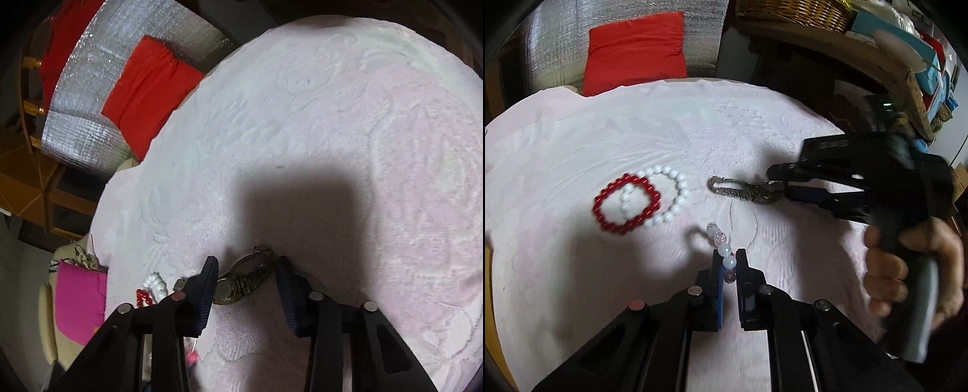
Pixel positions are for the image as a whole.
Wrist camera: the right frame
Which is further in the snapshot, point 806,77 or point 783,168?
point 806,77

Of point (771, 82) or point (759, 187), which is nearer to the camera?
point (759, 187)

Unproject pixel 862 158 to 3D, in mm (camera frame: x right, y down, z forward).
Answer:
(90, -32, 95)

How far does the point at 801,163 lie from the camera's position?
0.148 metres

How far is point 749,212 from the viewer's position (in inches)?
7.03

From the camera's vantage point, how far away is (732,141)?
24.6 cm

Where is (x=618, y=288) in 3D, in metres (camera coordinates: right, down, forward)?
(-0.082, 0.062, 0.114)

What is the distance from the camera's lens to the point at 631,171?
18.2 cm

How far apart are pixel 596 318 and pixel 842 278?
222 millimetres

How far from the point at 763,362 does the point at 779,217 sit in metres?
0.135

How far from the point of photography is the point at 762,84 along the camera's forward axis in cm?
84.9

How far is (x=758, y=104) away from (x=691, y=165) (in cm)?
25.5

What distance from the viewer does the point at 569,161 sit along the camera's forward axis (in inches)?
7.10

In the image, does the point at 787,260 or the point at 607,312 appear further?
the point at 787,260

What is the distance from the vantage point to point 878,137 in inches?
3.27

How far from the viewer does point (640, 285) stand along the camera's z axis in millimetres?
120

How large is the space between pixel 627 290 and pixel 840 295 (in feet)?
0.611

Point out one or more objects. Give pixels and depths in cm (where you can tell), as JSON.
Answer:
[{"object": "white bead bracelet", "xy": [669, 193]}, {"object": "metal wristwatch", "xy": [747, 191], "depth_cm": 19.3}, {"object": "red cushion", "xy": [635, 51]}, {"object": "wicker basket", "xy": [790, 12]}, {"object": "red bead bracelet", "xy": [624, 205]}]
